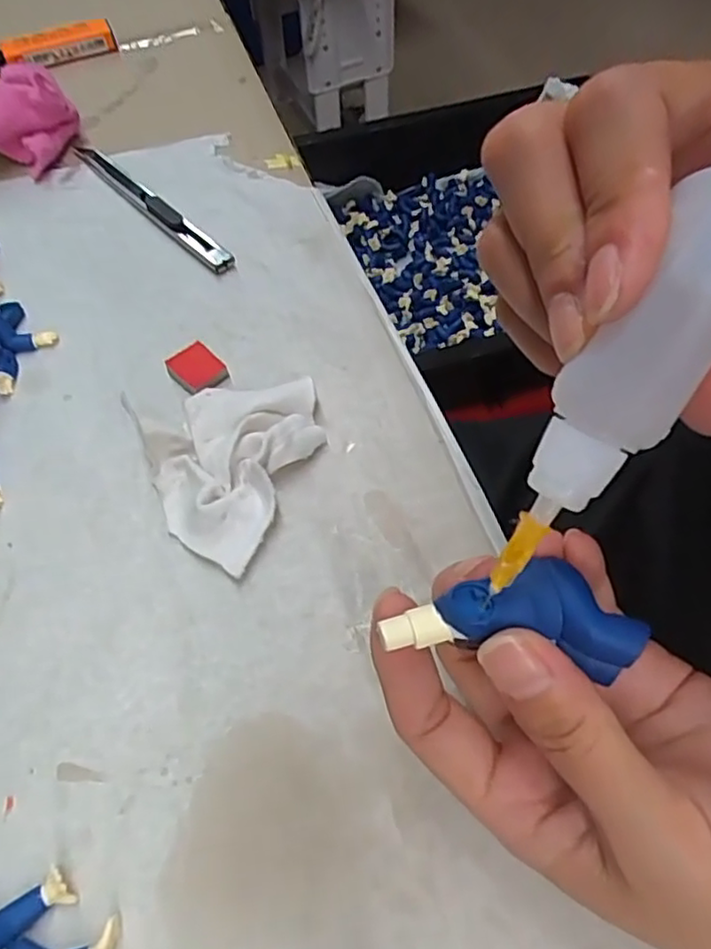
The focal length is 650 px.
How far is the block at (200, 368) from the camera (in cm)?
27.8
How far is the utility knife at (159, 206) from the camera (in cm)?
33.4
